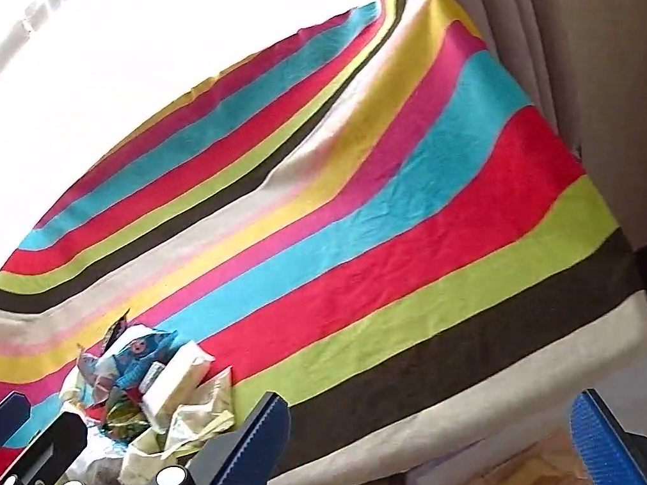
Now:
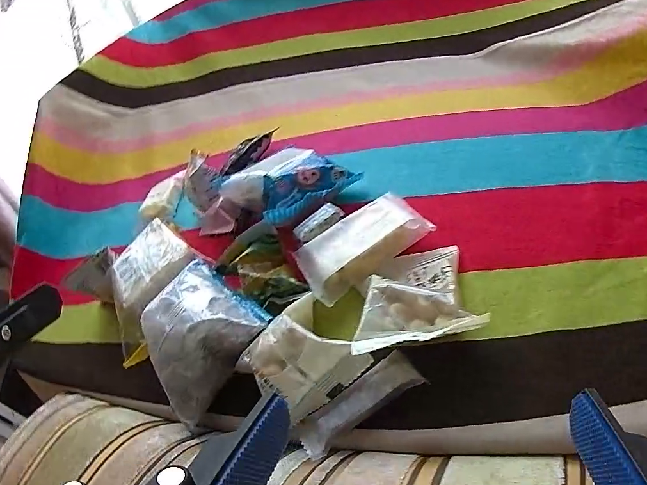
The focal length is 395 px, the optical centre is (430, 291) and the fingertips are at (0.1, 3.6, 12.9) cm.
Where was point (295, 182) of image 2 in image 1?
[131, 353]
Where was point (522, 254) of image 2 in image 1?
[271, 356]
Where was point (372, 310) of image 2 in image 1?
[175, 428]
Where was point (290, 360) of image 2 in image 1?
[137, 472]
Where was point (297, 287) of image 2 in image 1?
[144, 426]
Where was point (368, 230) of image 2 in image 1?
[174, 374]
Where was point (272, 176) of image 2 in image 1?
[116, 354]
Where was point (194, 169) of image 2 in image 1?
[80, 359]
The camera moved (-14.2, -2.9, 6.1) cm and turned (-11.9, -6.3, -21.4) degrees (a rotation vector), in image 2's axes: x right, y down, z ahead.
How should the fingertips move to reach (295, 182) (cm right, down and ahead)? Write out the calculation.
In image 1: (131, 353)
Lens distortion: too large to triangulate
Estimated depth: about 24.1 cm
Right of the camera: about -8.9 cm
Down from the camera: about -7.1 cm
Offset = (right, down, depth) - fingertips = (-8.9, -7.1, 24.1) - (0.1, 3.6, 12.9) = (-9.0, -10.7, 11.2) cm
If I closed now, would that point be between the fingertips? no
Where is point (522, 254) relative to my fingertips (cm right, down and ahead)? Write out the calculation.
In image 1: (271, 356)
Lens distortion: too large to triangulate
Estimated depth: about 22.6 cm
Right of the camera: about 5.4 cm
Down from the camera: about -2.2 cm
Offset = (right, down, depth) - fingertips = (5.4, -2.2, 22.6) - (0.1, 3.6, 12.9) = (5.3, -5.8, 9.7) cm
If I closed now, would that point be between the fingertips? no
